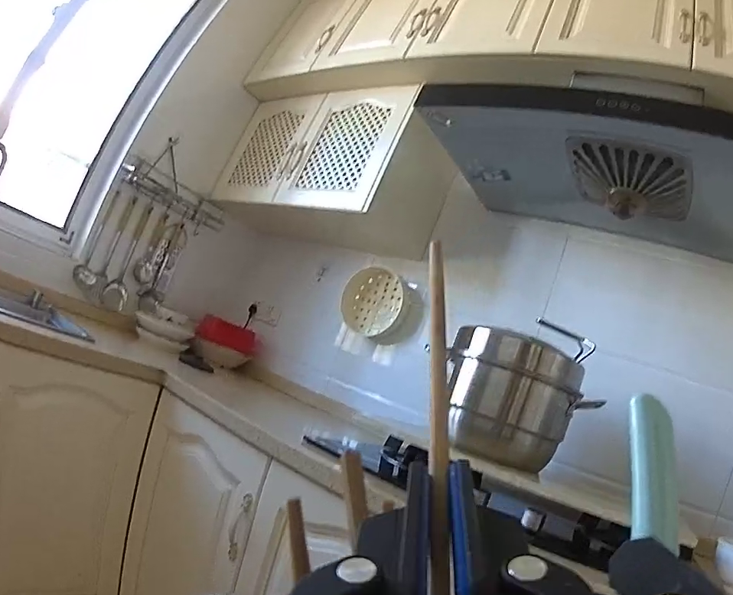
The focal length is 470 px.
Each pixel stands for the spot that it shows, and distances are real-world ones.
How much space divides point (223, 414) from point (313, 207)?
2.262 feet

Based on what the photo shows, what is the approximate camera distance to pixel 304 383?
61.64 inches

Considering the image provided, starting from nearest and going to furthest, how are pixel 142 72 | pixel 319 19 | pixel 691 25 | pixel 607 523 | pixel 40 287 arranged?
pixel 607 523 → pixel 691 25 → pixel 40 287 → pixel 142 72 → pixel 319 19

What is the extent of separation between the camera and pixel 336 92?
4.887 ft

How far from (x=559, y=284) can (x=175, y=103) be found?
138.6cm

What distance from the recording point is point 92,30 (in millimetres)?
1210

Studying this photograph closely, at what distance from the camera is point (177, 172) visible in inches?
60.34

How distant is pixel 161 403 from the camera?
3.341 ft

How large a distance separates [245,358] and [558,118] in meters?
1.274

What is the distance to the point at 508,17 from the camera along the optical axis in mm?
1064

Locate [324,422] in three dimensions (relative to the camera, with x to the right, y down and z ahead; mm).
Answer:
(-112, 314, 1166)

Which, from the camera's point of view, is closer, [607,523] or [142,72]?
[607,523]

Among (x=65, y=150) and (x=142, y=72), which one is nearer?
(x=65, y=150)

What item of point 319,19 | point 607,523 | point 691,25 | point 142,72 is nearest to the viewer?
point 607,523

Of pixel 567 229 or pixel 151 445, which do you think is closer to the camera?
pixel 151 445

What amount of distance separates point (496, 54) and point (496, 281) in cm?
63.4

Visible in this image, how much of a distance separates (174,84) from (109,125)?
263 mm

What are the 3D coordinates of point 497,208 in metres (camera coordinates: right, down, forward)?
(0.383, -0.272, 1.353)

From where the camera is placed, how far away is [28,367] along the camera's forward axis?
0.759 meters

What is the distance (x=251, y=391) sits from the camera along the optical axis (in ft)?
4.277

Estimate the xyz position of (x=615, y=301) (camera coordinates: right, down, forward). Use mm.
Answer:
(640, -2, 1101)

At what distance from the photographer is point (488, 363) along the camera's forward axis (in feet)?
2.782

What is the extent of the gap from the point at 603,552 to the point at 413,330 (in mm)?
877
